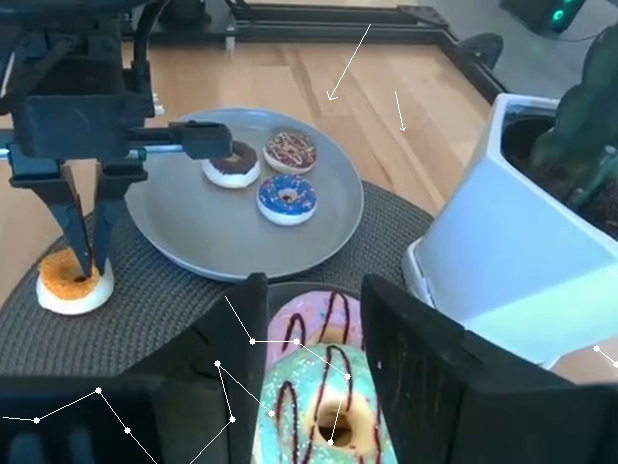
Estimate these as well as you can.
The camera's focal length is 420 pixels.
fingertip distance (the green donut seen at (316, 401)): 11 cm
